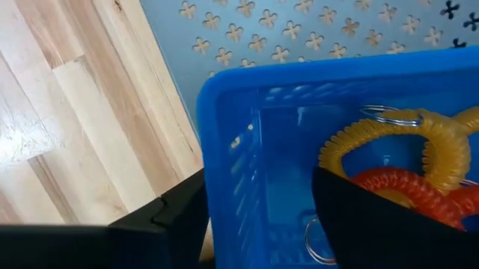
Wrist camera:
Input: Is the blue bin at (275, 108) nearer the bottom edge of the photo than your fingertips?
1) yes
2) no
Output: 2
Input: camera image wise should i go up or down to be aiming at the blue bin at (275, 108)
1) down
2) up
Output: 2
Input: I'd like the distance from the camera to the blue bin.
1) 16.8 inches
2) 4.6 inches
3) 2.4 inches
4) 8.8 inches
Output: 2
